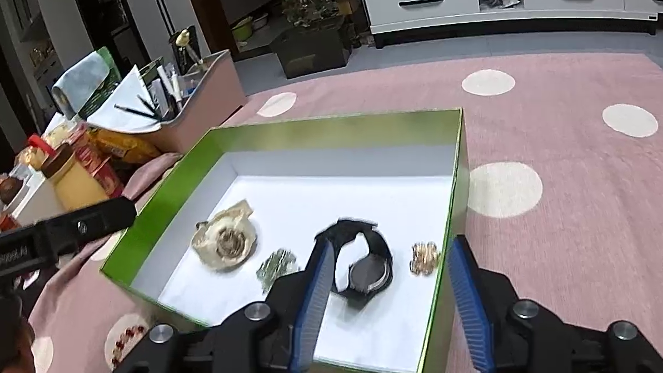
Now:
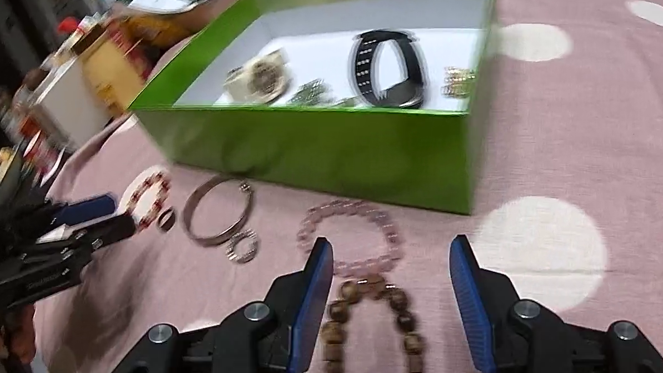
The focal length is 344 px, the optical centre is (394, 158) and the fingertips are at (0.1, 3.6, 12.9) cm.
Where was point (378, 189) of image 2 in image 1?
out of view
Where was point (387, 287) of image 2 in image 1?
out of view
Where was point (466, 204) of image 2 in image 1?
out of view
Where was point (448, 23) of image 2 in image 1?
[417, 170]
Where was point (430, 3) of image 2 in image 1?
[399, 152]
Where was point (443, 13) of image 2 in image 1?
[412, 160]
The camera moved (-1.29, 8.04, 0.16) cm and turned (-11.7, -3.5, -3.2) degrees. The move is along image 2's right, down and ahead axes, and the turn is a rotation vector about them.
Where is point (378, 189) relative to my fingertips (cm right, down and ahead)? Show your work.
Same point in image 1: out of view, so can't triangulate
Depth by eye ≈ 19.0 cm
Right of the camera = (x - centre x) · depth / focal length = (378 - 394) · 19.0 / 344 = -0.9 cm
Down from the camera = (y - centre y) · depth / focal length = (189 - 158) · 19.0 / 344 = 1.7 cm
From the fingertips = (right, down, depth) - fingertips = (-0.9, 1.7, 19.0) - (0.1, 3.6, 12.9) = (-1.0, -1.9, 6.1) cm
Between the fingers? no
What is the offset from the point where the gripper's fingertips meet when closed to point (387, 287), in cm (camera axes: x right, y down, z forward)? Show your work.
Same point in image 1: out of view, so can't triangulate
Depth by eye ≈ 16.2 cm
Right of the camera ≈ -0.3 cm
Down from the camera ≈ 6.4 cm
From the fingertips = (right, down, depth) - fingertips = (-0.3, 6.4, 16.2) - (0.1, 3.6, 12.9) = (-0.4, 2.8, 3.3) cm
Between the fingers? no
